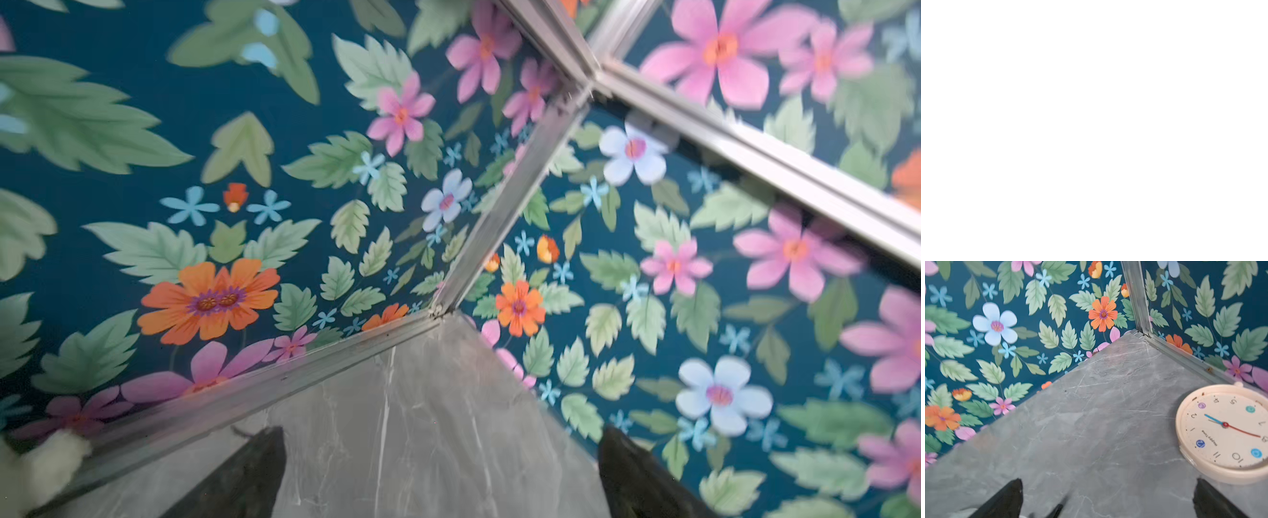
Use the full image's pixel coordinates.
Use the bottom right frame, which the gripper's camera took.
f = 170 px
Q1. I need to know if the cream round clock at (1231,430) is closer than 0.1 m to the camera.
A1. no

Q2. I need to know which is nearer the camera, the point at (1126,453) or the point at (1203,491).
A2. the point at (1203,491)

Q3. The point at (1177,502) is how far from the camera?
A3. 0.22 m

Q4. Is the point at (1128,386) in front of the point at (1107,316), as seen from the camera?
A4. yes

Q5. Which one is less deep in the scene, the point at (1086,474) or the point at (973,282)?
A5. the point at (1086,474)

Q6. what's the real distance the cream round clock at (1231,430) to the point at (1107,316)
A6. 0.38 m

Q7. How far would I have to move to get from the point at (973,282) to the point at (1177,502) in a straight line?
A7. 0.49 m

